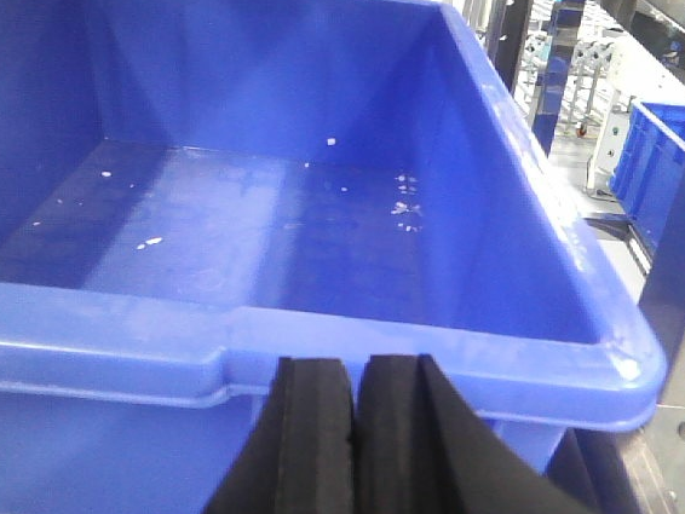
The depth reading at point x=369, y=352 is fifteen centimetres.
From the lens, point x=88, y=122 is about fifty-six centimetres away.
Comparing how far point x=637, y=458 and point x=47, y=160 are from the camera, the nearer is point x=637, y=458.
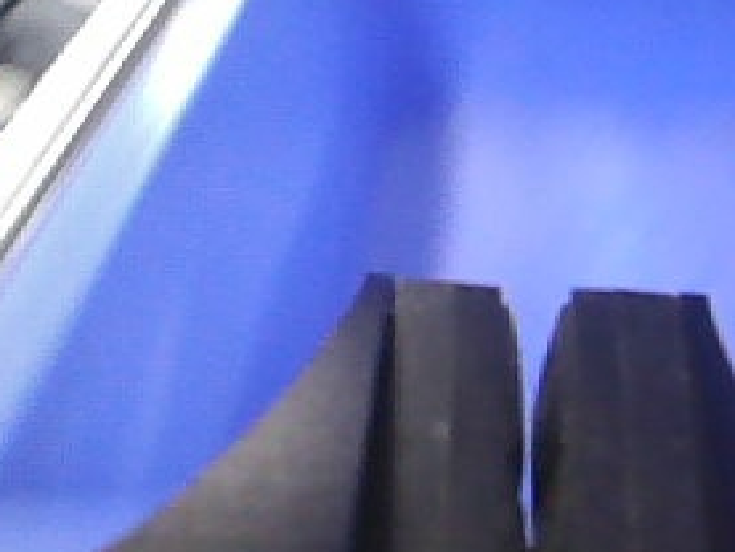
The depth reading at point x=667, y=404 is ten centimetres.
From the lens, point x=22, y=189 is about sixty-six centimetres away.
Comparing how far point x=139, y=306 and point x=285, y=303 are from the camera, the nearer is point x=139, y=306.
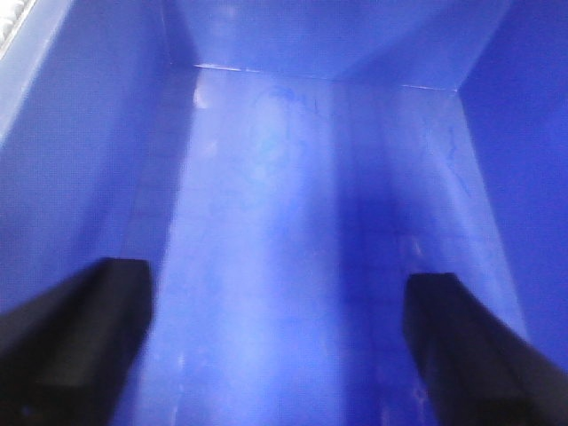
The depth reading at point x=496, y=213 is thirty-eight centimetres.
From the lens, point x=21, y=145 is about nineteen centimetres away.
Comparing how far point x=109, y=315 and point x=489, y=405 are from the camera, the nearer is point x=489, y=405.
